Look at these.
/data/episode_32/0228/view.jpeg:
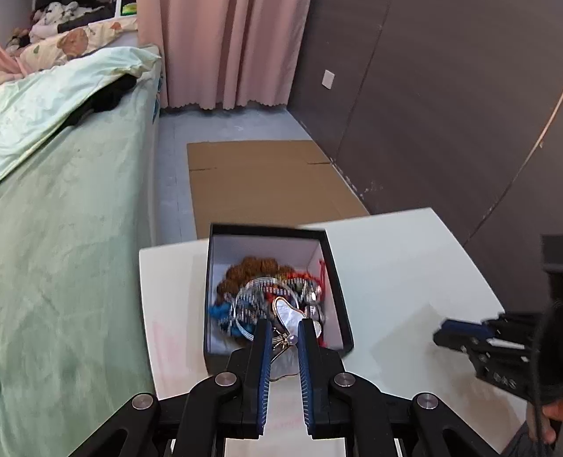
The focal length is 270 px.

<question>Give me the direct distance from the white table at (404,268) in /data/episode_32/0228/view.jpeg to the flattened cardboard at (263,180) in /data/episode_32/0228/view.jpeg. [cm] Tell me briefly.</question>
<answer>About 87.7 cm apart.</answer>
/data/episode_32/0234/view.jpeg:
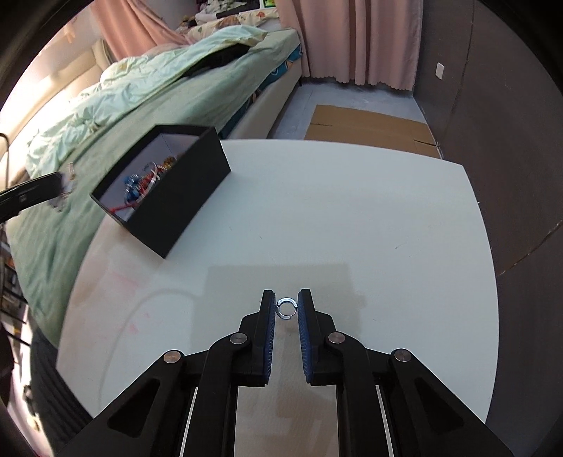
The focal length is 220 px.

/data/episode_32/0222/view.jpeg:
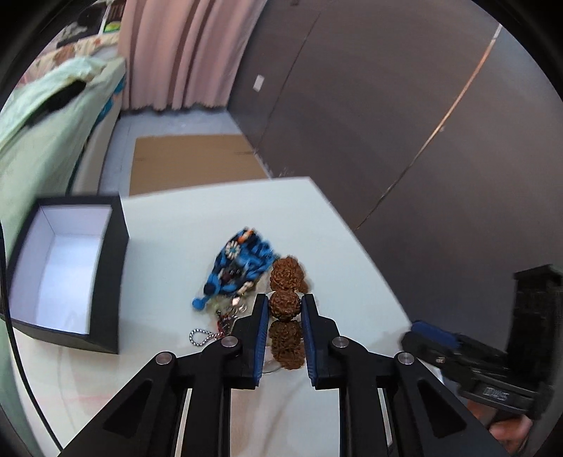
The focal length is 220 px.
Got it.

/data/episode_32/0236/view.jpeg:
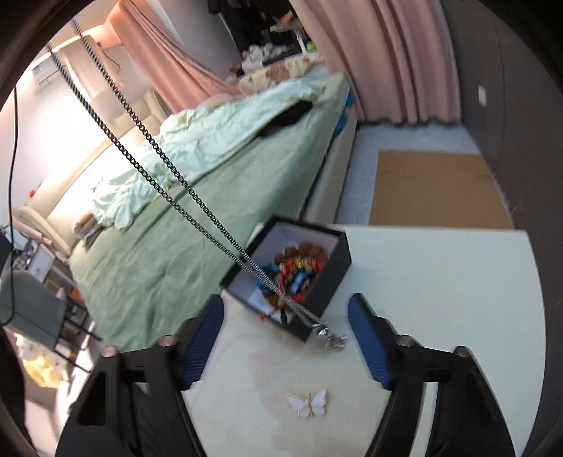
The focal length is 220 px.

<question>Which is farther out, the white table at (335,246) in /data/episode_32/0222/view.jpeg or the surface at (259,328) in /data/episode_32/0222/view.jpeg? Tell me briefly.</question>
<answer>The white table at (335,246) in /data/episode_32/0222/view.jpeg is the farther one.</answer>
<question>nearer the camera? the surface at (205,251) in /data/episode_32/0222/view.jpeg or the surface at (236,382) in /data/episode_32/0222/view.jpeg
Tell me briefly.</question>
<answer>It's the surface at (236,382) in /data/episode_32/0222/view.jpeg.</answer>
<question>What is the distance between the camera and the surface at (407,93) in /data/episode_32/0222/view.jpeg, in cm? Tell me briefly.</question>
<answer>Roughly 42.3 cm.</answer>
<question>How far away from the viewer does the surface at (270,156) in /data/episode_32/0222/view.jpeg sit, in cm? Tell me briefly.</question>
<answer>About 104.7 cm from the camera.</answer>
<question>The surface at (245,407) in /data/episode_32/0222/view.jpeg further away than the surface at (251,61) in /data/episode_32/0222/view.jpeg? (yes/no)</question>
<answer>no</answer>
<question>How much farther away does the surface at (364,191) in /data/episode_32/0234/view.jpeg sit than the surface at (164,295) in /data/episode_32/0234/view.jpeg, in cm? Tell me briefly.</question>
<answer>I'd say 2.4 cm.</answer>
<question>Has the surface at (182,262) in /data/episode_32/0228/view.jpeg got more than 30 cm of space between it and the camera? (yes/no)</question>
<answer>no</answer>
